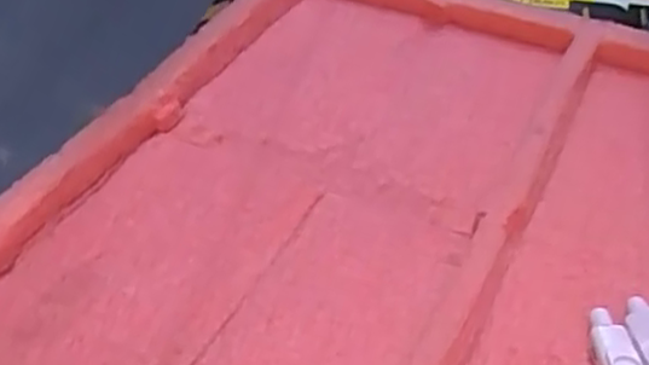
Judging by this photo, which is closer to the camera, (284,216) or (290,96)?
(284,216)

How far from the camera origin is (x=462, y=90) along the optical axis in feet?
1.597

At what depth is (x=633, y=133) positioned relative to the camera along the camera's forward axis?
0.461 meters

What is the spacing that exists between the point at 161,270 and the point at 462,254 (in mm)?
133

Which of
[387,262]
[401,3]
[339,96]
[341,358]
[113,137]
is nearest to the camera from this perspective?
[341,358]

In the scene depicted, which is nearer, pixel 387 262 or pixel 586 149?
pixel 387 262

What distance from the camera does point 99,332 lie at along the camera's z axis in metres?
0.352

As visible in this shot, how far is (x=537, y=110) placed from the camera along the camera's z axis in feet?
1.480

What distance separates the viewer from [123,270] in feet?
1.233

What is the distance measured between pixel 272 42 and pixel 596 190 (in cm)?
21.7

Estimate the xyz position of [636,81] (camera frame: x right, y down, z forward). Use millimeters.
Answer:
(183, -59, 499)

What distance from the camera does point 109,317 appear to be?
1.176 feet

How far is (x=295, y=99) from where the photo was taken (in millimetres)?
470

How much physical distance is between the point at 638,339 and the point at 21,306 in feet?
0.829

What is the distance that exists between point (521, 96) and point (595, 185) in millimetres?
71

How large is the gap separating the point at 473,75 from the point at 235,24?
0.482ft

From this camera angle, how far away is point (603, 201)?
0.422 metres

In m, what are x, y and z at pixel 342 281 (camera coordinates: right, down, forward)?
(0.008, 0.043, 0.376)

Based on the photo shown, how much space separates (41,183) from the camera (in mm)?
397

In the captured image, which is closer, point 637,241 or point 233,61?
point 637,241

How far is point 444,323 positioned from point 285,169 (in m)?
0.132

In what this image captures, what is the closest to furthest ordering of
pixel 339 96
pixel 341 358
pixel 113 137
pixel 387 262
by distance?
pixel 341 358 → pixel 387 262 → pixel 113 137 → pixel 339 96

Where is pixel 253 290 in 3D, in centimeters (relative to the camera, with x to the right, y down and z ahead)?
(-3.0, 4.6, 36.9)
